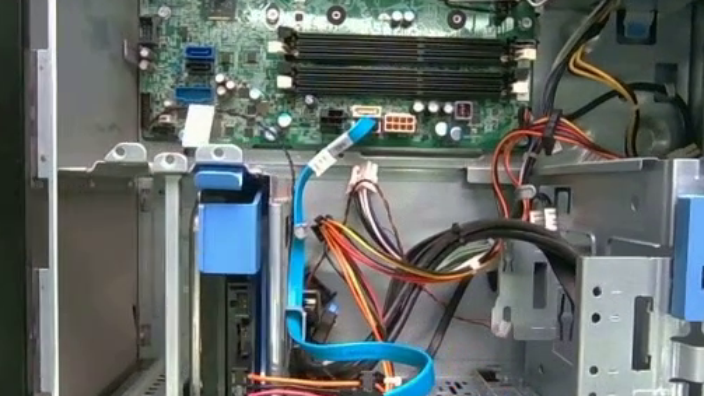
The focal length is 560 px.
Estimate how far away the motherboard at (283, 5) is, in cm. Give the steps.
Actual size ~ 24.1 cm
Endpoints: (141, 3), (533, 10)
Size in pixels = sqrt((533 - 141)**2 + (10 - 3)**2) = 392 px
Depth = focal length * actual size / size in pixels = 560 * 24.1 / 392 = 34.4 cm
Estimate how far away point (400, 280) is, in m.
0.311
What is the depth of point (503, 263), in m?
0.309
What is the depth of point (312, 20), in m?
0.340
